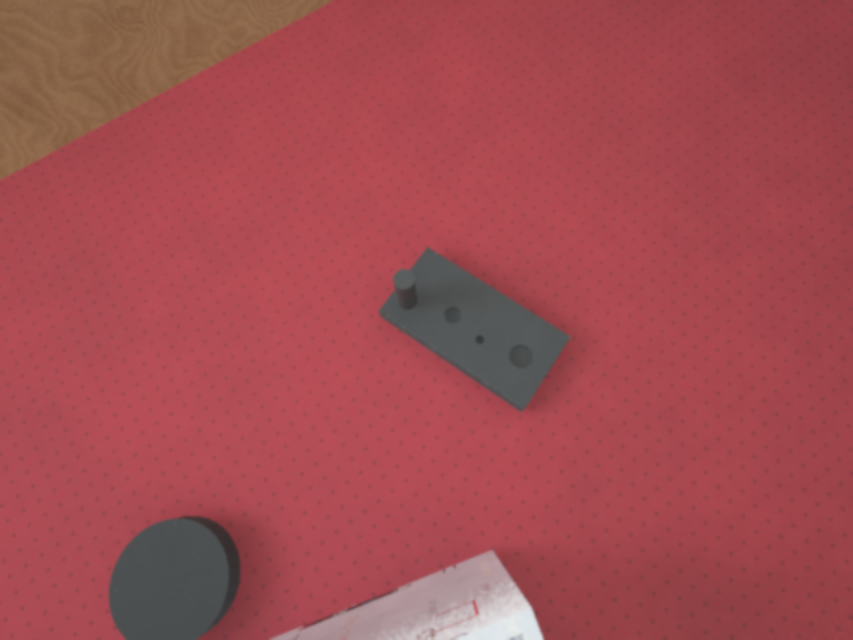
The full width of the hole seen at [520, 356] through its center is 14 mm.
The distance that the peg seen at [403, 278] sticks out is 34 mm.
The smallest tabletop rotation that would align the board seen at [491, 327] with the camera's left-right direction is 35°.
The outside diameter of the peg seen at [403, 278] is 11 mm.
